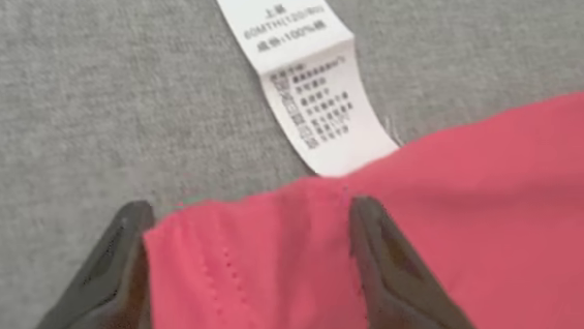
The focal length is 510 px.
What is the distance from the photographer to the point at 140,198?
0.348 ft

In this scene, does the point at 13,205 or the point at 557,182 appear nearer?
the point at 13,205

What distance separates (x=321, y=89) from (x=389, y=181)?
1.10 inches

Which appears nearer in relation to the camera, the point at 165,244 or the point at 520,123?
the point at 165,244

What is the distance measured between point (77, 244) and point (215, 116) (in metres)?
0.041

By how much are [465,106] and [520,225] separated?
0.035 metres

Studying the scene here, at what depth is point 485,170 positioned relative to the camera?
137mm

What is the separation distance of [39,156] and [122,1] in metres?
0.041

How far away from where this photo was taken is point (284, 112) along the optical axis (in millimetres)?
123

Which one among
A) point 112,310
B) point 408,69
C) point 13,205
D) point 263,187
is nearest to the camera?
point 112,310

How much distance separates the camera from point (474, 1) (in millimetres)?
154

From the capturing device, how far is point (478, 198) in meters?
0.134

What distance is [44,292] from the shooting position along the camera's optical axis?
0.096m

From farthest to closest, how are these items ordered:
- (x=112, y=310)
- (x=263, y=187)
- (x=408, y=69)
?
(x=408, y=69), (x=263, y=187), (x=112, y=310)

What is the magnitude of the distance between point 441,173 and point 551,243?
0.127 ft

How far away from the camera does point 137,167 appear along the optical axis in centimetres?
10.7

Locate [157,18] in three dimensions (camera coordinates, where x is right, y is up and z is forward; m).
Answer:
(-0.031, 0.034, 0.116)

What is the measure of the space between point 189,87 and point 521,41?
0.336 ft

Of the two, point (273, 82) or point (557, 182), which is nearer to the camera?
point (273, 82)

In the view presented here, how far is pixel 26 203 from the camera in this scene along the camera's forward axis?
0.320 feet

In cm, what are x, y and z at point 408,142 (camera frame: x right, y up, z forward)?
(3.0, 0.6, 13.4)

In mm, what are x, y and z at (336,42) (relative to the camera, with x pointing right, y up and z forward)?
(11, 31, 131)

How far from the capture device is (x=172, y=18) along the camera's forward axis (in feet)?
0.386
